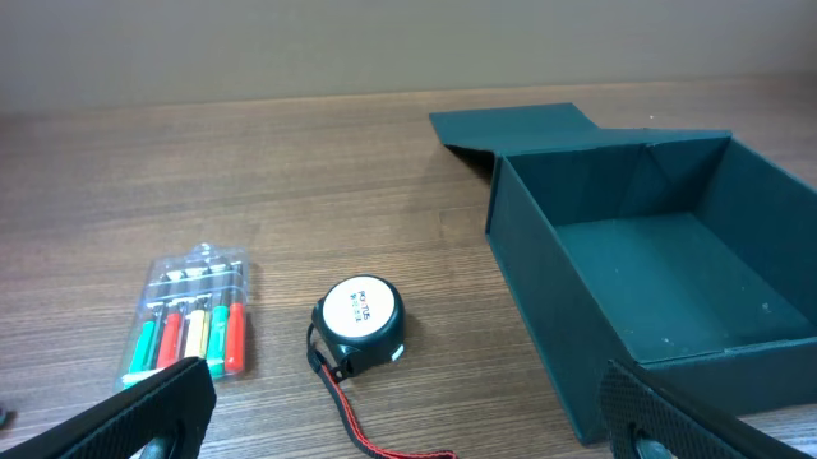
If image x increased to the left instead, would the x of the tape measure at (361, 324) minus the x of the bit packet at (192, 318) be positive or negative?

negative

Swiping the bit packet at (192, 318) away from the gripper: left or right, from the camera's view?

left

